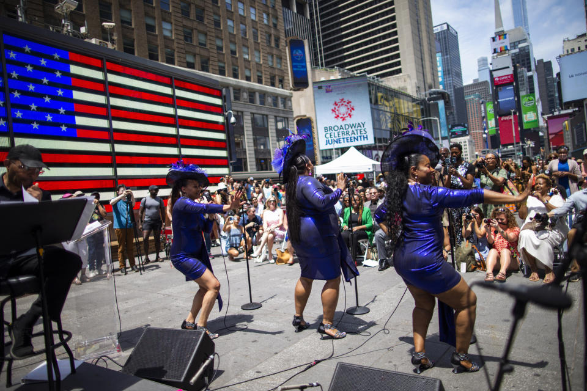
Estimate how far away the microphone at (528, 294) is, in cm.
125.9
